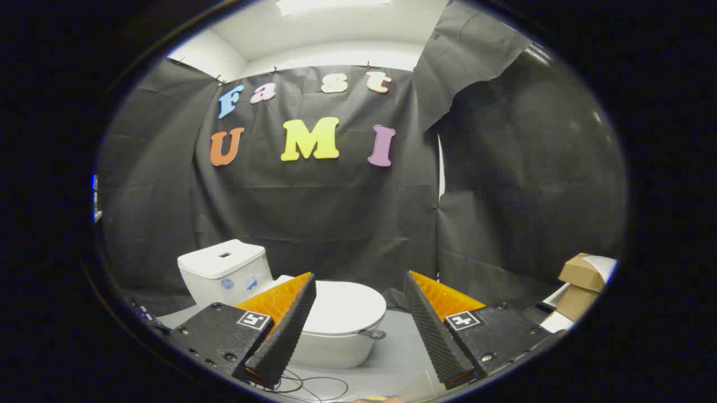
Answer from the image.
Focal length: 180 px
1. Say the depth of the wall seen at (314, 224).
Roughly 115.7 centimeters
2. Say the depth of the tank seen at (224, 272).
Roughly 38.6 centimeters
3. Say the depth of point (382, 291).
Roughly 118.9 centimeters
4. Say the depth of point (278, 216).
Roughly 114.5 centimeters
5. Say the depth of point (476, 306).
Roughly 7.9 centimeters
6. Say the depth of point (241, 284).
Roughly 44.9 centimeters
